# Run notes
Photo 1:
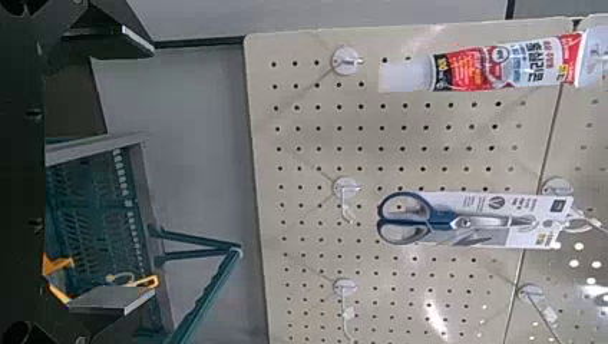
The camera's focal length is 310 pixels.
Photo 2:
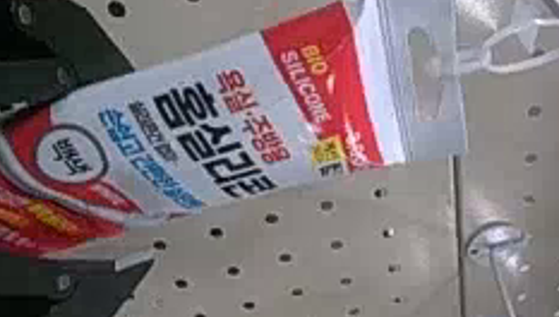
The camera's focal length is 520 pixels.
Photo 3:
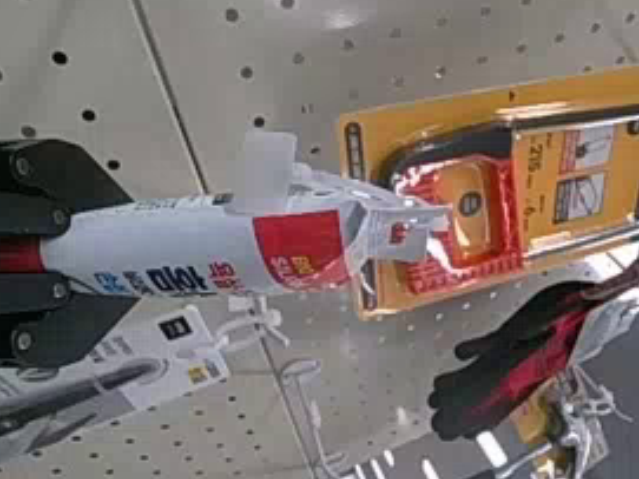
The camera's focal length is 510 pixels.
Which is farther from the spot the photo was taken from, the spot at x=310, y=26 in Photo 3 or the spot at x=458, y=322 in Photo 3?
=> The more distant is the spot at x=458, y=322 in Photo 3.
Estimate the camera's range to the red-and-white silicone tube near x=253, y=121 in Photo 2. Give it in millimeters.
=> Estimated at 126 millimeters.
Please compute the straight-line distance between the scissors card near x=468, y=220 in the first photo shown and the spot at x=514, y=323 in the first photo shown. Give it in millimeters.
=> Roughly 277 millimeters in a straight line.
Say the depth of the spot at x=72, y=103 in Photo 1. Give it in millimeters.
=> 459 millimeters from the camera.
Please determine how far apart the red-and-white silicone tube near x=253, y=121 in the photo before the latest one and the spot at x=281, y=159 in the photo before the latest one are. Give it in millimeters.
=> 13 millimeters or so.
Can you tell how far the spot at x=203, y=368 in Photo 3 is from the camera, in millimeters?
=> The depth is 275 millimeters.
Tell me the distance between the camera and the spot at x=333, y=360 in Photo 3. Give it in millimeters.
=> It's about 446 millimeters away.
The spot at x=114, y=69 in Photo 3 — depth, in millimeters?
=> The camera is 257 millimeters from the spot at x=114, y=69 in Photo 3.
